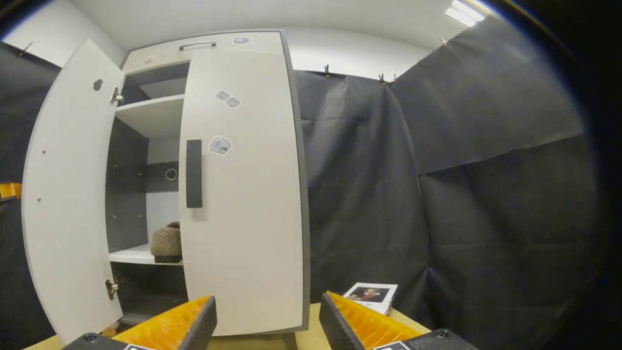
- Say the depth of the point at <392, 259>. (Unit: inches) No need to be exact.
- 42 in
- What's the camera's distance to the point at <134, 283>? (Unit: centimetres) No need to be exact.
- 41 cm
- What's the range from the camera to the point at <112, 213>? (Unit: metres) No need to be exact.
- 0.40 m
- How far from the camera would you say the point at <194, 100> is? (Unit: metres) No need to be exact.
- 0.44 m
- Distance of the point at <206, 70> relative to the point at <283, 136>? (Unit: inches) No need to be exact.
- 11 in
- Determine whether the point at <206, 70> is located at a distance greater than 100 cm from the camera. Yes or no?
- no
